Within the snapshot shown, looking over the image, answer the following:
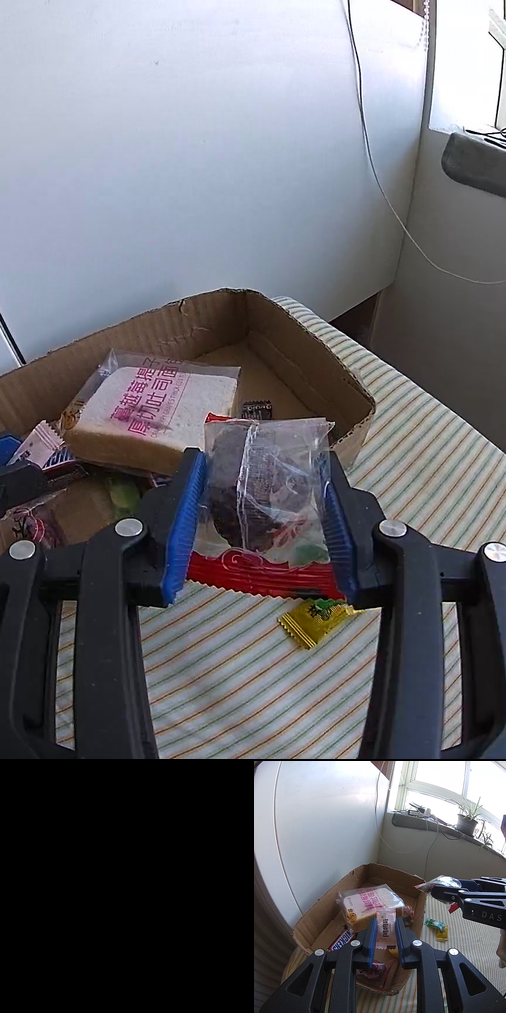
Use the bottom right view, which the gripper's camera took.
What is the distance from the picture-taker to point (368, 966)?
0.063m

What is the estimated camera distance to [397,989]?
0.092 metres

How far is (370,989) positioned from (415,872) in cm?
70.0

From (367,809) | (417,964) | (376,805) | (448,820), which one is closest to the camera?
(417,964)

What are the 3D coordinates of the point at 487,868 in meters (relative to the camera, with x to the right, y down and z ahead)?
(0.712, -0.130, 0.549)

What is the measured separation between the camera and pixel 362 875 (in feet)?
1.021

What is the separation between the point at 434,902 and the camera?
307mm

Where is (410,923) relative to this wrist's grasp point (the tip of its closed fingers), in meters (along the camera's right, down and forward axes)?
(0.056, 0.038, 0.105)

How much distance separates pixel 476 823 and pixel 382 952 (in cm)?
80.6

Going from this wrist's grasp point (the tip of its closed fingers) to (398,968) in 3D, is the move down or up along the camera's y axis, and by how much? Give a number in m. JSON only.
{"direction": "down", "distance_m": 0.094}

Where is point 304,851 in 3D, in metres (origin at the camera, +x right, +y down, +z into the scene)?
(-0.125, -0.059, 0.164)

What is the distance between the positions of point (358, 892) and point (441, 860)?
1.953 ft

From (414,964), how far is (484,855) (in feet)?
2.686

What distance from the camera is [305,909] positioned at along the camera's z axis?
7.73 inches

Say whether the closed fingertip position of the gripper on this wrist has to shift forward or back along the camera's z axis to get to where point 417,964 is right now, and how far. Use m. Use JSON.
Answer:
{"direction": "back", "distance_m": 0.068}

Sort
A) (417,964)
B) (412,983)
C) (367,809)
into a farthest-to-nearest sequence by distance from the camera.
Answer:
(367,809), (412,983), (417,964)

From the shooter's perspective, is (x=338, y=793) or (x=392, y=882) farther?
(x=392, y=882)

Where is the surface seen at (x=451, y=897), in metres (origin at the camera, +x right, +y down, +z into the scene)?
(0.089, 0.013, 0.129)

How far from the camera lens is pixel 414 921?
0.750 ft

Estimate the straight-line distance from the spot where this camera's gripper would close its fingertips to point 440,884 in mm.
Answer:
88

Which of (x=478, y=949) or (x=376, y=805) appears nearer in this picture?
(x=478, y=949)

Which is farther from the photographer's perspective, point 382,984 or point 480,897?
point 382,984

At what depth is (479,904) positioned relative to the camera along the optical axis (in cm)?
7.4

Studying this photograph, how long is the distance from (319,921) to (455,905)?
22.0cm

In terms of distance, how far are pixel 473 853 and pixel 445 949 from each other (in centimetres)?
64.5

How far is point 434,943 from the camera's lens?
208 millimetres

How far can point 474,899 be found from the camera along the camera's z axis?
8.5 centimetres
